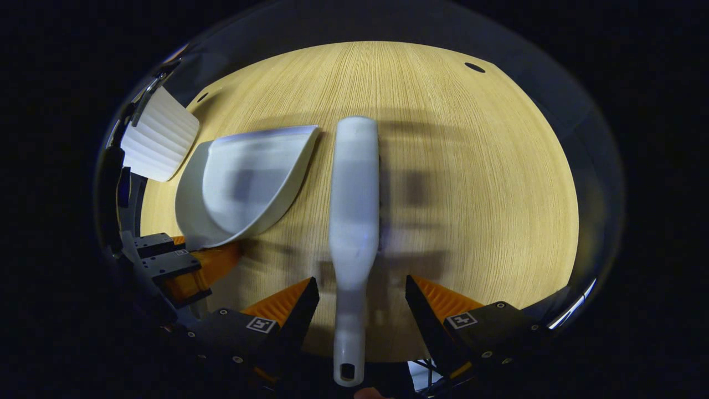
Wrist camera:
What is the depth value of the point at (269, 322)?
0.064 metres
Estimate the distance between the camera and the point at (260, 312).
0.077 metres
In this picture, how far from the camera is the point at (370, 288)?
0.141 metres
How far off is the point at (318, 81) from whoever took this picture?
0.211 metres
depth check: the point at (432, 174) vs the point at (427, 91), which is farther
the point at (427, 91)
How far does the point at (405, 251) lie from the point of view of this shot?
0.144 metres
how far is it the point at (318, 81) to the point at (260, 312)
0.323 metres
